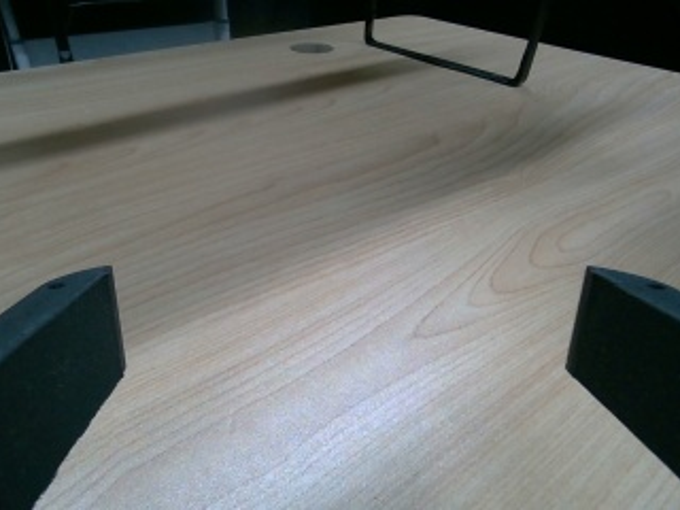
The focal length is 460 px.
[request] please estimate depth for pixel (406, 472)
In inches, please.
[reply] 4.4 inches.
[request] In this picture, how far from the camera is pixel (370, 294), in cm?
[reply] 16.6 centimetres.
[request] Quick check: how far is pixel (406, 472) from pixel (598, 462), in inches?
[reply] 1.9 inches.
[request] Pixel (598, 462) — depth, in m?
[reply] 0.117 metres.
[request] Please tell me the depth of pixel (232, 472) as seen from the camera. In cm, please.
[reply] 10.7 centimetres.
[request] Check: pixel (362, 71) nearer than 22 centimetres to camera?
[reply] No.
